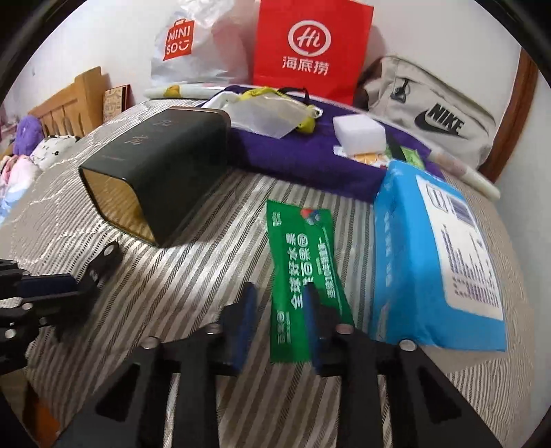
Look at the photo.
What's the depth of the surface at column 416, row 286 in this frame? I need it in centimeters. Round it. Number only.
8

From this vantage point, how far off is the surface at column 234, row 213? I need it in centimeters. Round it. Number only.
17

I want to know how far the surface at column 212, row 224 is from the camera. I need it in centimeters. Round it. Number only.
16

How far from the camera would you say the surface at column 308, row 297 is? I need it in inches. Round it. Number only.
4

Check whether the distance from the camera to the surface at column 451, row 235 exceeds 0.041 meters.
yes

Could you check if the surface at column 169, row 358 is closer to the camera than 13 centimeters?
yes

